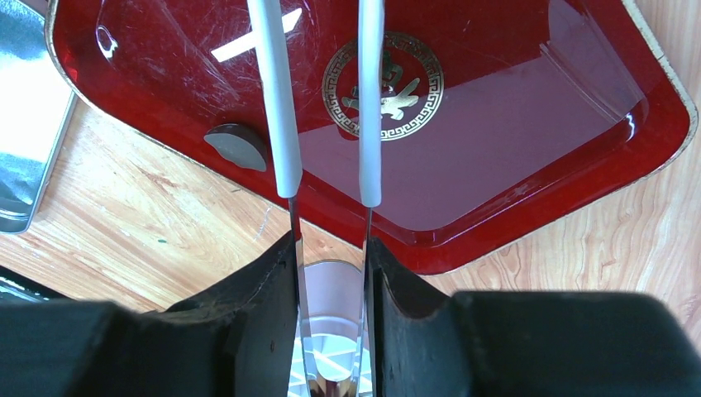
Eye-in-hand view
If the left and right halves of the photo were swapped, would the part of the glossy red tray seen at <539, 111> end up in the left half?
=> yes
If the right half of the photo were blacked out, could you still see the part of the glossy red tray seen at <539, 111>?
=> no
